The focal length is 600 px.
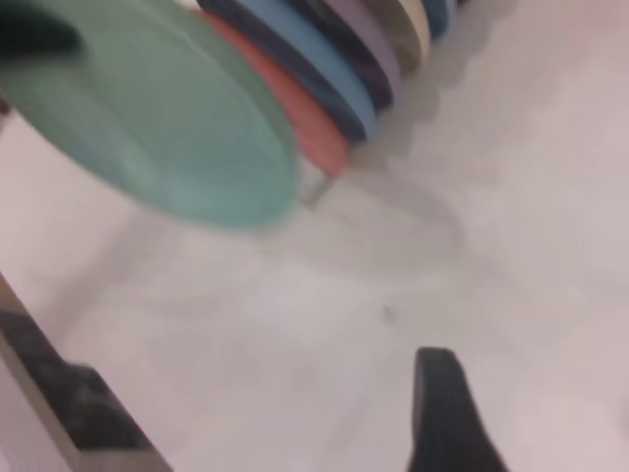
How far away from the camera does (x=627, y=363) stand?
406 mm

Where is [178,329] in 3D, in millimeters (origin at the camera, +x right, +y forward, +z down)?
(-133, 610, 91)

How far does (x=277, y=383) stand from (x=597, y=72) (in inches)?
14.52

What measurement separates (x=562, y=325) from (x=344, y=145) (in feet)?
0.758

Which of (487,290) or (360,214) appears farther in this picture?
(360,214)

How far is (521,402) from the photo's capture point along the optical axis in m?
0.432

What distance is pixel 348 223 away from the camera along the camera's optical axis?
547 millimetres

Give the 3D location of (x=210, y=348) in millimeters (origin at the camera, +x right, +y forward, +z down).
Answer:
(-96, 583, 105)

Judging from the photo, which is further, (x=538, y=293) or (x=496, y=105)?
(x=496, y=105)

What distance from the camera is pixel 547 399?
1.392 ft

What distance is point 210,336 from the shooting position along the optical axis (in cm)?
58.7

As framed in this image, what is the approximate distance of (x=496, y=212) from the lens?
480 mm

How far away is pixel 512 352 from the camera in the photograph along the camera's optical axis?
1.459 ft

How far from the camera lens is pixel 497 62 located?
51.9 cm

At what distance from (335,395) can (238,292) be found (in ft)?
0.480

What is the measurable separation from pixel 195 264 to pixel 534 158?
0.344 metres

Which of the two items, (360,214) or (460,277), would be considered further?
(360,214)

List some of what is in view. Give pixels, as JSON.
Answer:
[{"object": "plate", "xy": [158, 129]}]
